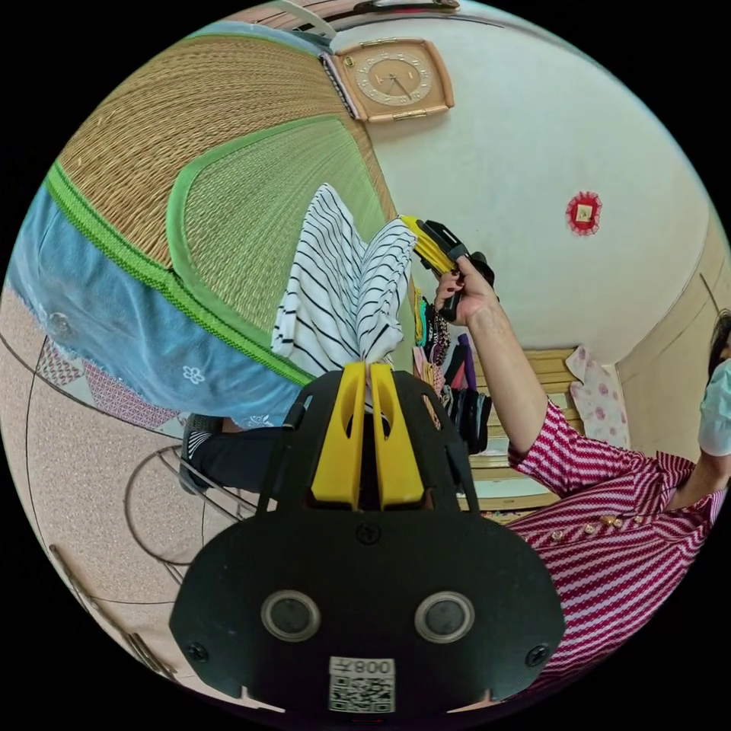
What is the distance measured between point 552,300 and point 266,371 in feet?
5.734

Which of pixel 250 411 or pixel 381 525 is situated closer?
pixel 381 525

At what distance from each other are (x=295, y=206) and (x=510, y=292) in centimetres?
142.5

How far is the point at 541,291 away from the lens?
1.085m

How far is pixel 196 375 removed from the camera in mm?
144

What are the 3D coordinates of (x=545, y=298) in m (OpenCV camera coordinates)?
(1.223, -0.508, 1.122)

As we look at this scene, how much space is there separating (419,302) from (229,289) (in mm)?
1218

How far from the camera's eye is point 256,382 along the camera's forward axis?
0.182m

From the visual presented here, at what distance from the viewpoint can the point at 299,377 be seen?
0.204 m

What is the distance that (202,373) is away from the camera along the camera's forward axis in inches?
5.68

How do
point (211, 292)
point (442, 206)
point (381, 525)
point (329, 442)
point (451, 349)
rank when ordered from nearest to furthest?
point (381, 525) < point (329, 442) < point (211, 292) < point (442, 206) < point (451, 349)

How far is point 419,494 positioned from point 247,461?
1.167 ft

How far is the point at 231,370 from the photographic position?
0.158 metres

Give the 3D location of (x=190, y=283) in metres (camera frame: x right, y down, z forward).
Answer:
(-0.113, -0.056, 0.100)

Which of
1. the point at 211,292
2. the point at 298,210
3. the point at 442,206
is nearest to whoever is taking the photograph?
the point at 211,292

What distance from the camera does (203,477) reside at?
336 millimetres

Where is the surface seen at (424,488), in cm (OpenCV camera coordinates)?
(1.9, 3.9, 6.4)

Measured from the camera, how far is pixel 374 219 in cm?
53.7

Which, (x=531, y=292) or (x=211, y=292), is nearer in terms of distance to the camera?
(x=211, y=292)

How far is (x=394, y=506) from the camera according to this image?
61 millimetres

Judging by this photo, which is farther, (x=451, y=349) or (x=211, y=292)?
(x=451, y=349)

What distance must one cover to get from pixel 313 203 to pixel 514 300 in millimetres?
1469

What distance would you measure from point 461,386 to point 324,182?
1458 mm
